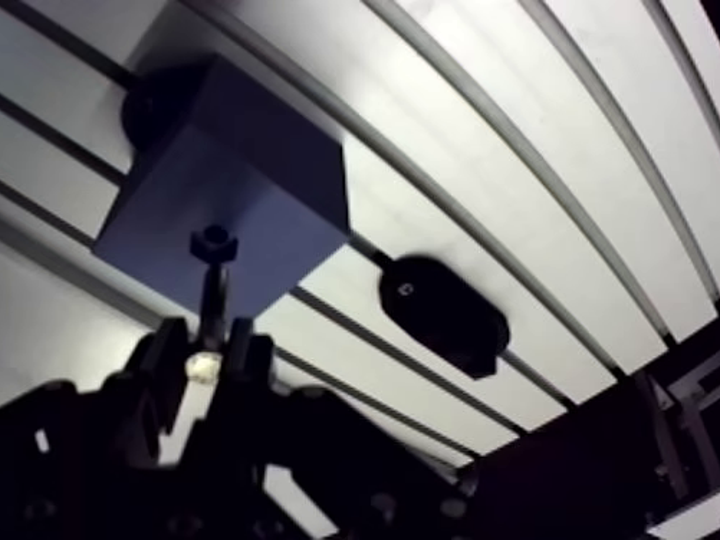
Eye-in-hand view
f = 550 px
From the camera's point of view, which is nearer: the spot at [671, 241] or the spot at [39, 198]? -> The spot at [39, 198].
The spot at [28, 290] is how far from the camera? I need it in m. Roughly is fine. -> 0.29 metres.
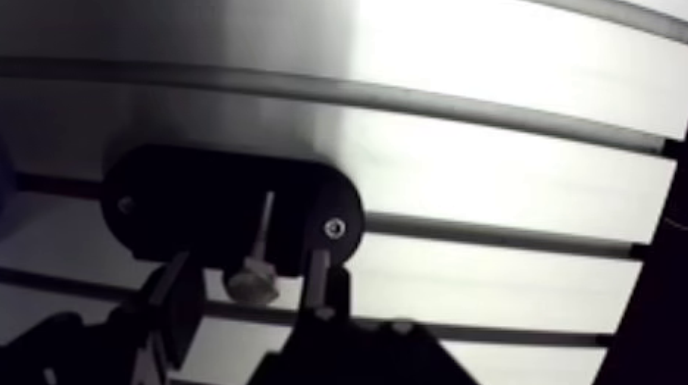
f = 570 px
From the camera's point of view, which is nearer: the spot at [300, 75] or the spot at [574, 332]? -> The spot at [300, 75].
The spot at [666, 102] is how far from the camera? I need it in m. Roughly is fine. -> 0.20 metres.
